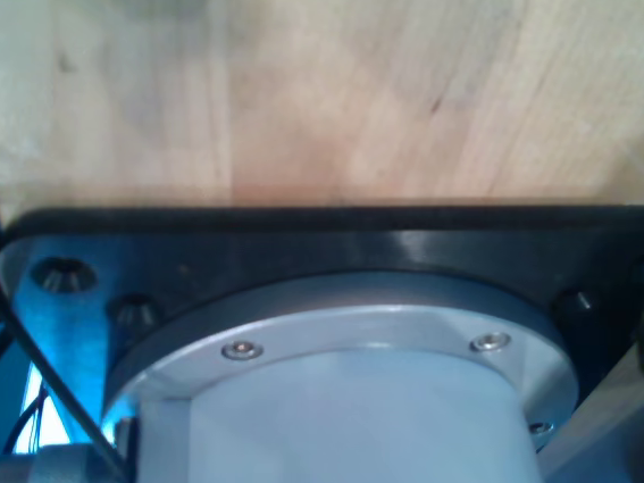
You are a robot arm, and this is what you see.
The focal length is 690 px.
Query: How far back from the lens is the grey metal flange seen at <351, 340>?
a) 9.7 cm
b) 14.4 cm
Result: b
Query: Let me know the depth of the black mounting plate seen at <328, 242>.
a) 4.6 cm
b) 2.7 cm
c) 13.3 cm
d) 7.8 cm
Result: c
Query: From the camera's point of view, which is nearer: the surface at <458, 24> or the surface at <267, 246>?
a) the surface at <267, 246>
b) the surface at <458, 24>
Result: b
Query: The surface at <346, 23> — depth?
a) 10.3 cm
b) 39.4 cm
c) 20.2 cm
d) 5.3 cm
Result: a
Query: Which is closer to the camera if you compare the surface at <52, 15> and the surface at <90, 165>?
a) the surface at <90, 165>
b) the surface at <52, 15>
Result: b
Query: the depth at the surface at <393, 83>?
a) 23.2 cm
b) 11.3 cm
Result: b
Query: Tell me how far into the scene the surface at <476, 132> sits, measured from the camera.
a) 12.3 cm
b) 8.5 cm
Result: a
